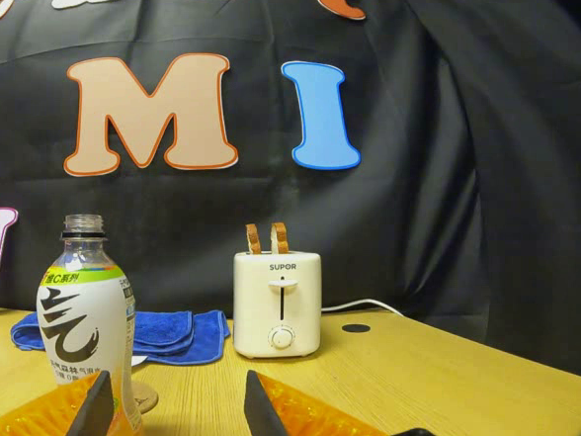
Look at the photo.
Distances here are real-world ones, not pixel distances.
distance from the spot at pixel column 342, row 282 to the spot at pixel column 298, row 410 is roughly 57.7 centimetres
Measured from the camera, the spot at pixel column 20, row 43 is 54.4 centimetres away.
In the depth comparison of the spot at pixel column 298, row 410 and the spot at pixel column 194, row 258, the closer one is the spot at pixel column 298, row 410.
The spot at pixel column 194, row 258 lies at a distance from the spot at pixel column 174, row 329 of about 18.6 centimetres.
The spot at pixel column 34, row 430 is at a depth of 5.6 centimetres.
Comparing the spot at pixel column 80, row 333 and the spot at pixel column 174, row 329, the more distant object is the spot at pixel column 174, row 329.
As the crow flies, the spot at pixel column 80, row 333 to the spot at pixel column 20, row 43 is 101.0 centimetres.
